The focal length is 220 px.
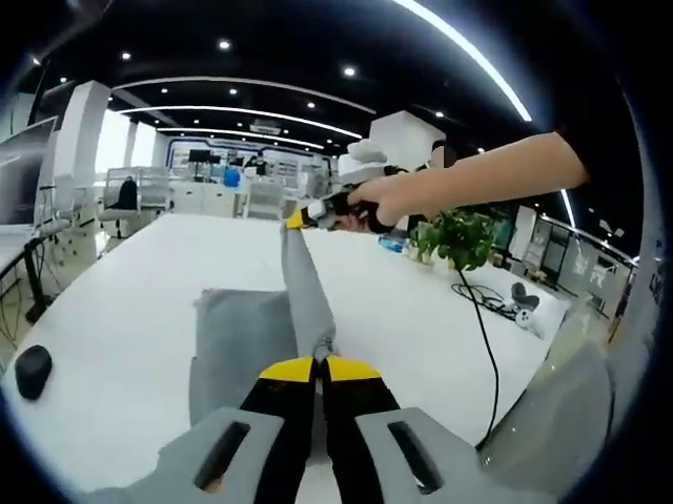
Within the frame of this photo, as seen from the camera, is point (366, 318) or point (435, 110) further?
point (435, 110)

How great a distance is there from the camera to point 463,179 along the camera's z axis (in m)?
0.199

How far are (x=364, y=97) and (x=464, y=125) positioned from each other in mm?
1944

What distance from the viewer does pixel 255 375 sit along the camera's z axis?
0.248m

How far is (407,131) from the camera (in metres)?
3.144

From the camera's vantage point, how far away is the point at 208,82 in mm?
2881

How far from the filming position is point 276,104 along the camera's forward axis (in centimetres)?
414.1

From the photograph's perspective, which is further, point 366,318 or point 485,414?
point 366,318

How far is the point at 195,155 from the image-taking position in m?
4.564

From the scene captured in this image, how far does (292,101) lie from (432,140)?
119.33 inches

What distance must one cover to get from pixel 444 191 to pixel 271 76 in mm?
4164

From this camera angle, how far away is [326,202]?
329 mm

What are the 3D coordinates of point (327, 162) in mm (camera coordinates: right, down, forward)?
(-62, -2632, 5901)

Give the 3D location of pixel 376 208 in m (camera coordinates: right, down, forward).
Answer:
(0.066, -0.066, 0.302)

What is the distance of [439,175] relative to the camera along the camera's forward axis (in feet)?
0.715

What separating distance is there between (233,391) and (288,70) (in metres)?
4.087

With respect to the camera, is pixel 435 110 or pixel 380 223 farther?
pixel 435 110
